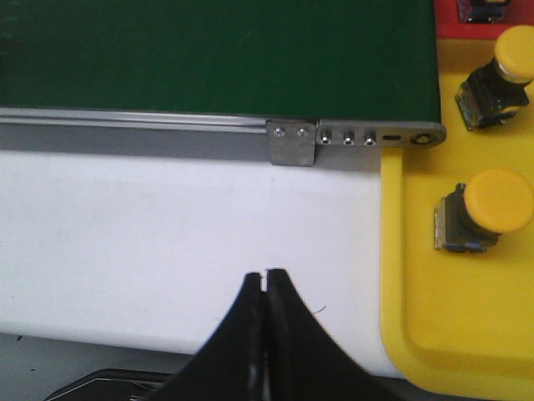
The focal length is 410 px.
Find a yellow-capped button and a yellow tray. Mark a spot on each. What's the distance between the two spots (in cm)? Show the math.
Yellow-capped button: at (499, 195), depth ~ 23.1 cm
Yellow tray: at (459, 309), depth ~ 28.2 cm
Offset in the image plane ~ 7.8 cm
Depth offset = 28.2 - 23.1 = 5.1 cm
Distance = sqrt(offset in the image plane**2 + depth offset**2) = sqrt(7.8**2 + 5.1**2) = 9.3 cm
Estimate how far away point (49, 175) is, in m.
0.340
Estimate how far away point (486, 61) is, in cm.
33.1
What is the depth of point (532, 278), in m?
0.286
